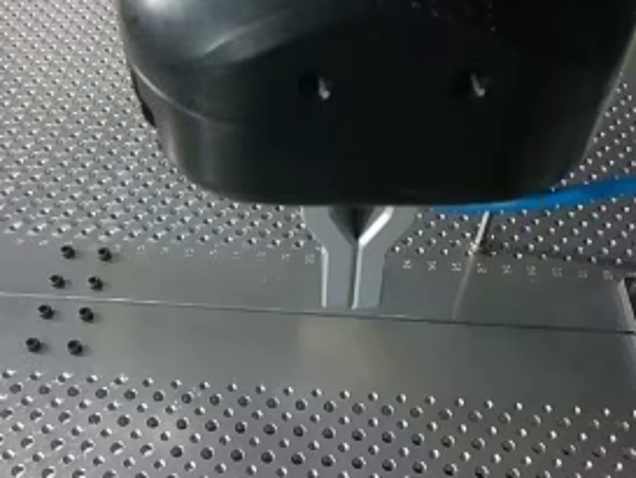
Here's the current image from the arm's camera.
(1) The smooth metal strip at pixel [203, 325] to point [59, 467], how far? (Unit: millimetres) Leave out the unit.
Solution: 141
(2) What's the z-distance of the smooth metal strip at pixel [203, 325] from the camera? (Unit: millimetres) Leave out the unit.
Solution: 531
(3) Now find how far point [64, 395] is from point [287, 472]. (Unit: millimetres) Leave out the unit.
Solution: 166
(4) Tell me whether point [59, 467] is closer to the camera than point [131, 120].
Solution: Yes
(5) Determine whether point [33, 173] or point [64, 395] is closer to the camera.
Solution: point [64, 395]
